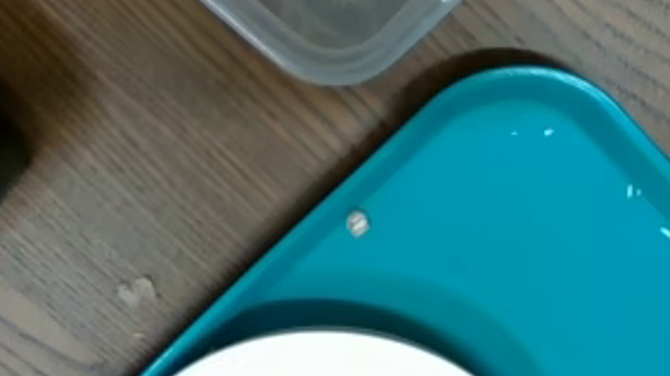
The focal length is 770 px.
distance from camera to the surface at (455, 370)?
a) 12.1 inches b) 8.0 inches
a)
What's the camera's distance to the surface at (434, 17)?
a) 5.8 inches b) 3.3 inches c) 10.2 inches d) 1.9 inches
c)
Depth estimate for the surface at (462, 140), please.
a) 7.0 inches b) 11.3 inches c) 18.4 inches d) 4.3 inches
b)
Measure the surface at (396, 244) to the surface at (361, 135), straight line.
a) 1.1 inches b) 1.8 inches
b)
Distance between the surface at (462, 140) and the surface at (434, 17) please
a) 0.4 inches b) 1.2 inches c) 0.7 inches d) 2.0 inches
d)
